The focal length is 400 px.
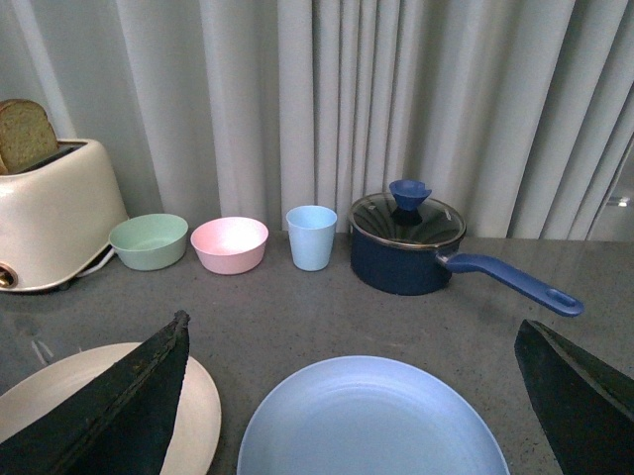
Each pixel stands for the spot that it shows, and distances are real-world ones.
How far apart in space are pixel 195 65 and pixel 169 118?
92 millimetres

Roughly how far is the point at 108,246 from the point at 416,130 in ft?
1.76

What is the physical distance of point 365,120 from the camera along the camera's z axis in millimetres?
613

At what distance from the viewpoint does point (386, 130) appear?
620 mm

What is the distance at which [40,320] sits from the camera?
502 millimetres

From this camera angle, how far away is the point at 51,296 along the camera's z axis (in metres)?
0.54

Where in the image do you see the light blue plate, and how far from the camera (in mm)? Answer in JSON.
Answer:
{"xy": [371, 421], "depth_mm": 381}

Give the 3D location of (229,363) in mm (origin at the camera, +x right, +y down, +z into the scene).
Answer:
(-99, 138, 445)

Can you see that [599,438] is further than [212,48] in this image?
No

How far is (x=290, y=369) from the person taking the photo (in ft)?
1.45

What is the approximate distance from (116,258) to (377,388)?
454 millimetres

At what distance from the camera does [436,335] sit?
1.611 feet

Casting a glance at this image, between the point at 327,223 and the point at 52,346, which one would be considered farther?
the point at 327,223

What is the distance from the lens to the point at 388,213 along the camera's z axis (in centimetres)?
58.8

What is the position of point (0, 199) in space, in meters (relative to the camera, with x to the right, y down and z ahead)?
(-0.378, -0.051, 0.467)

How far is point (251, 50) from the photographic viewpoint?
22.76 inches

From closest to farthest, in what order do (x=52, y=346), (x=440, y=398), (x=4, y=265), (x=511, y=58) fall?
(x=440, y=398) < (x=52, y=346) < (x=4, y=265) < (x=511, y=58)

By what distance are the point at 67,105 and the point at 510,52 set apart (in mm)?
686
